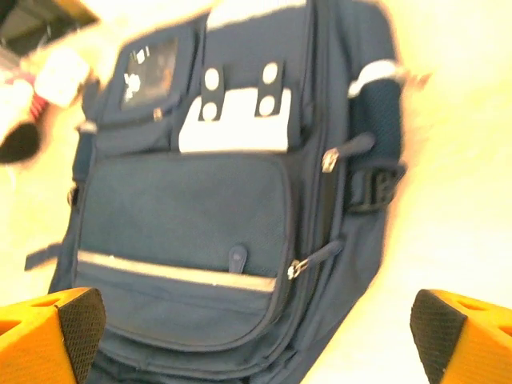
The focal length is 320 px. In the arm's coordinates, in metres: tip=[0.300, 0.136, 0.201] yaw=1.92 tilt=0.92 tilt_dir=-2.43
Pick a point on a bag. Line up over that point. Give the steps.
Bag: pixel (193, 208)
Spot straight below the gripper: (352, 309)
Error right in the image ≈ -0.116 m
Error up in the image ≈ 0.081 m
Image right, in the arm's axes = (cos(yaw), sin(yaw)) = (cos(1.92), sin(1.92)) = (-0.342, 0.940)
Image up, in the arm's axes = (-sin(yaw), cos(yaw)) = (-0.940, -0.342)
Move = error right × image right + error up × image up = -0.116 × (-0.342, 0.940) + 0.081 × (-0.940, -0.342) = (-0.036, -0.137) m
Goal = tip + move = (0.300, 0.136) + (-0.036, -0.137) = (0.264, -0.001) m
Distance to move = √((-0.036)² + (-0.137)²) = 0.142 m
Already lined up (within 0.02 m)? 0.142 ≥ 0.02, so no
